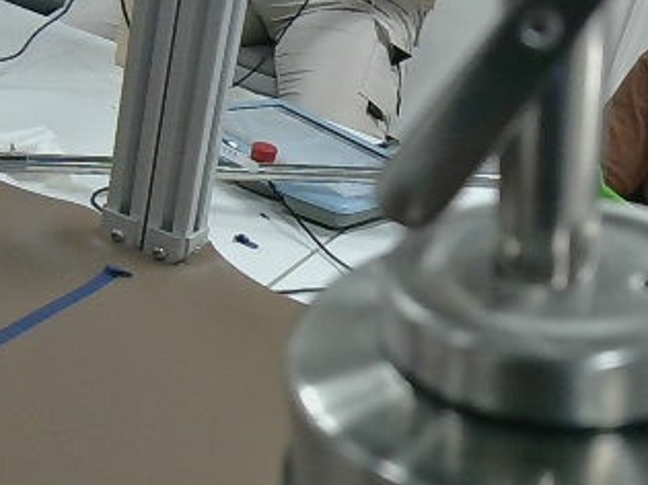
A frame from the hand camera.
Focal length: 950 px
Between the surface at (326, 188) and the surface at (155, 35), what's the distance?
About 445mm

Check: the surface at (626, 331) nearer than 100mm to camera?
No

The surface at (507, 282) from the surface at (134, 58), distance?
About 472mm

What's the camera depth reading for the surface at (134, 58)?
About 619mm

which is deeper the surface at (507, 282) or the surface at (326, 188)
The surface at (326, 188)

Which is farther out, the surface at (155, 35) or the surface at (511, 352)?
The surface at (155, 35)

